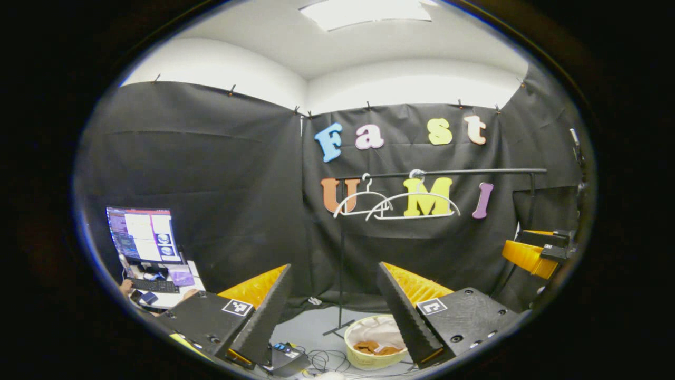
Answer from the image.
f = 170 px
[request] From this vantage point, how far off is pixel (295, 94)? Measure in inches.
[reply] 66 in
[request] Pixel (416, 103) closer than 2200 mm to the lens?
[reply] yes
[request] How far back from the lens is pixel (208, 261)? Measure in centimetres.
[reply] 58 cm
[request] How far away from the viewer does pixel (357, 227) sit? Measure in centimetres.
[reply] 114 cm
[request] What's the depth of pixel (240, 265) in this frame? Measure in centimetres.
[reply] 74 cm
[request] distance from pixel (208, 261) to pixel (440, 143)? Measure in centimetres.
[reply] 156 cm
